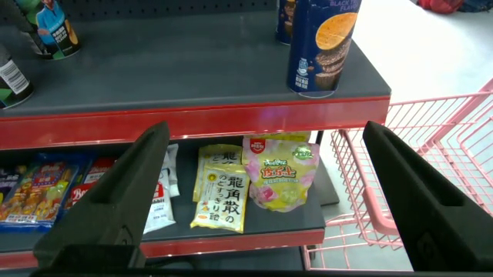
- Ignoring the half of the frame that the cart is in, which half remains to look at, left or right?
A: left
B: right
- A: left
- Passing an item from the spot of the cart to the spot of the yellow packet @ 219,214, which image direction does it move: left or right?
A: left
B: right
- A: left
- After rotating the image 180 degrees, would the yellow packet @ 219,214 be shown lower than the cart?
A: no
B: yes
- A: no
